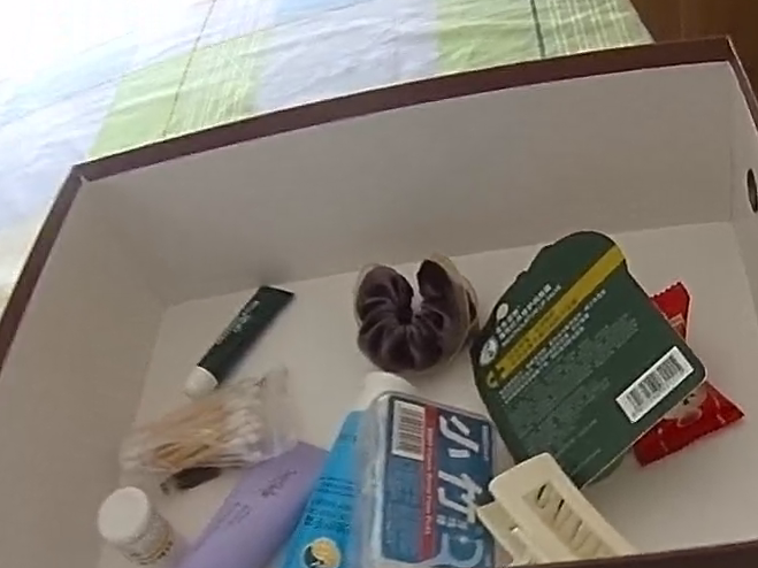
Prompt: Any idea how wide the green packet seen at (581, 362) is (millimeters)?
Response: 88 millimeters

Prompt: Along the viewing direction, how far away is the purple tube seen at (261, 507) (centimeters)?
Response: 38.0 centimeters

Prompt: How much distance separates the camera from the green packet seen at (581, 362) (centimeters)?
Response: 35.8 centimeters

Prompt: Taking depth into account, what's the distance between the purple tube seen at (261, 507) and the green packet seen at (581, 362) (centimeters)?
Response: 15.6 centimeters

